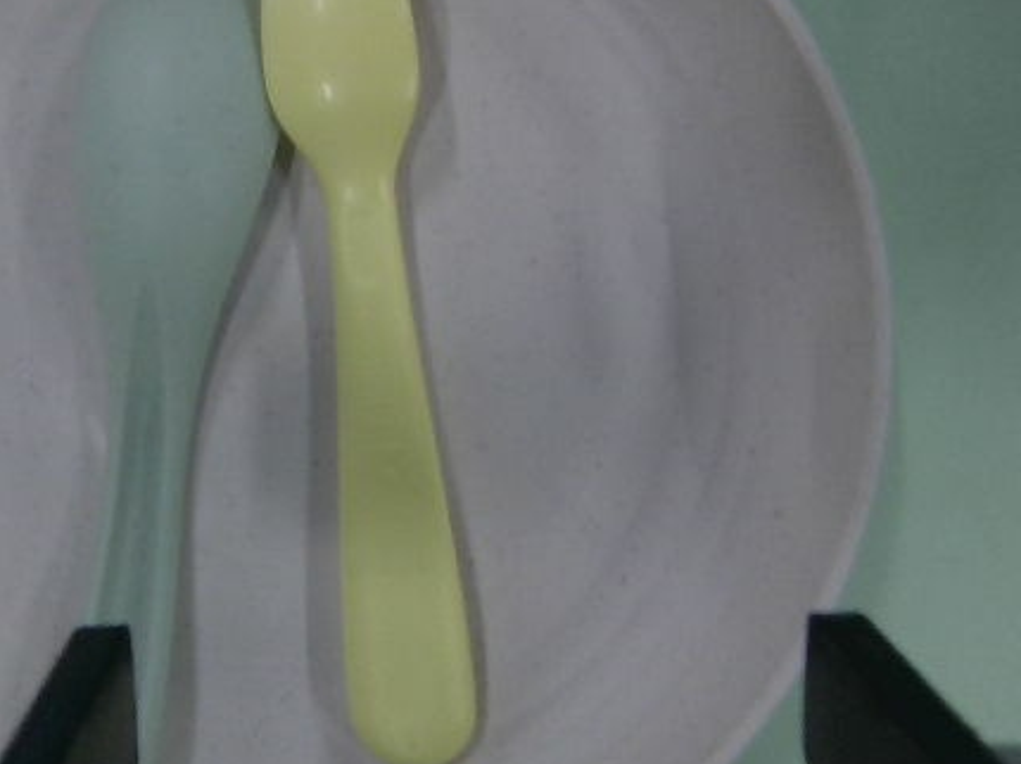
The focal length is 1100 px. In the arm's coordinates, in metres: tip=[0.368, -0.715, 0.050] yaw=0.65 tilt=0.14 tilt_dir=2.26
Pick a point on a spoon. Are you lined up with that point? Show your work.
Spoon: at (176, 126)
Where the gripper would land: (450, 575)
Gap right in the image ~ -0.045 m
Gap up in the image ~ 0.081 m
Image right, in the arm's axes = (cos(yaw), sin(yaw)) = (cos(0.65), sin(0.65)) = (0.796, 0.605)
Image up, in the arm's axes = (-sin(yaw), cos(yaw)) = (-0.605, 0.796)
Move = gap right * image right + gap up * image up = -0.045 * (0.796, 0.605) + 0.081 * (-0.605, 0.796) = (-0.085, 0.037) m
New position = tip + move = (0.368, -0.715) + (-0.085, 0.037) = (0.283, -0.678) m
Distance to move = sqrt((-0.085)**2 + 0.037**2) = 0.093 m
Lined up (within 0.02 m)? 0.093 >= 0.02, so no
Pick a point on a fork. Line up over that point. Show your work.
Fork: at (335, 24)
Where the gripper would land: (450, 575)
Gap right in the image ~ -0.018 m
Gap up in the image ~ 0.098 m
Image right, in the arm's axes = (cos(yaw), sin(yaw)) = (cos(0.65), sin(0.65)) = (0.796, 0.605)
Image up, in the arm's axes = (-sin(yaw), cos(yaw)) = (-0.605, 0.796)
Move = gap right * image right + gap up * image up = -0.018 * (0.796, 0.605) + 0.098 * (-0.605, 0.796) = (-0.074, 0.067) m
New position = tip + move = (0.368, -0.715) + (-0.074, 0.067) = (0.294, -0.648) m
Distance to move = sqrt((-0.074)**2 + 0.067**2) = 0.100 m
Lined up before moving (within 0.02 m)? 0.100 >= 0.02, so no
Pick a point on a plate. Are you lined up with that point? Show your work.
Plate: at (647, 245)
Where the gripper would land: (450, 575)
Gap right in the image ~ 0.038 m
Gap up in the image ~ 0.059 m
Image right, in the arm's axes = (cos(yaw), sin(yaw)) = (cos(0.65), sin(0.65)) = (0.796, 0.605)
Image up, in the arm's axes = (-sin(yaw), cos(yaw)) = (-0.605, 0.796)
Move = gap right * image right + gap up * image up = 0.038 * (0.796, 0.605) + 0.059 * (-0.605, 0.796) = (-0.005, 0.070) m
New position = tip + move = (0.368, -0.715) + (-0.005, 0.070) = (0.363, -0.645) m
Distance to move = sqrt((-0.005)**2 + 0.070**2) = 0.070 m
Lined up (within 0.02 m)? 0.070 >= 0.02, so no
